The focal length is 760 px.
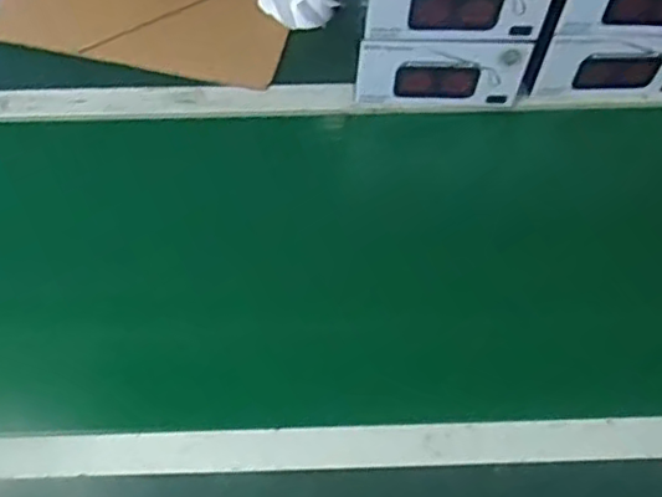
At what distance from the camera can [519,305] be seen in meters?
1.181

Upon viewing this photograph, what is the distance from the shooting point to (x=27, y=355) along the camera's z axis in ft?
2.633

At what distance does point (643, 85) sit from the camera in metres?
0.934

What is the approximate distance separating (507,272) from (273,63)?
18.10 inches

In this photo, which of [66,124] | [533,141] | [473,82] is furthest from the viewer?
[533,141]

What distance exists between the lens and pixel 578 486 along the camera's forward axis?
0.692 m

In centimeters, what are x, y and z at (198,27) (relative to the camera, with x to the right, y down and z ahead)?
(-17.1, -28.2, 95.9)

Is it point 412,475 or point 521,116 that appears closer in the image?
point 412,475

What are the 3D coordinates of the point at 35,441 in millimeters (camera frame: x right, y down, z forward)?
(-280, 183, 698)

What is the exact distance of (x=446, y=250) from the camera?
1143 mm

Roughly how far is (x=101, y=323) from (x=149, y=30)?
0.386 metres

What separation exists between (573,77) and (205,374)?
0.551m

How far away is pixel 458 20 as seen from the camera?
0.817m

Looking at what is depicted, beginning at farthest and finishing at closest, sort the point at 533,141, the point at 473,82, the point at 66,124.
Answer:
1. the point at 533,141
2. the point at 473,82
3. the point at 66,124

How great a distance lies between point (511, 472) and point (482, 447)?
3.6cm

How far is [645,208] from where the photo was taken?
1.138m

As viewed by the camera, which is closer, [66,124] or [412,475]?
[412,475]

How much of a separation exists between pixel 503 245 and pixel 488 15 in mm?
390

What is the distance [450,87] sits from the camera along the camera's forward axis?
89.5 centimetres

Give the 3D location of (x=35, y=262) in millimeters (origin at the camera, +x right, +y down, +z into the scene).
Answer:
(-321, 16, 801)

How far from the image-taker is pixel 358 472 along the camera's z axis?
0.663m

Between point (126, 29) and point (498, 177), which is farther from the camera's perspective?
point (498, 177)

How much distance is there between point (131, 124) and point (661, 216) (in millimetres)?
793
